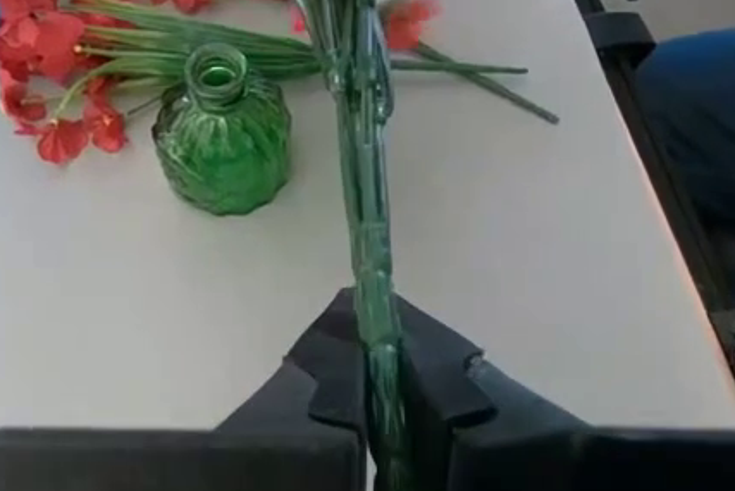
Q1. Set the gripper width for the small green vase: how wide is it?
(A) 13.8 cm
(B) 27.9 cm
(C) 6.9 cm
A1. (C)

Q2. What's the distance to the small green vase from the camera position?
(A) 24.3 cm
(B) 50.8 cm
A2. (A)

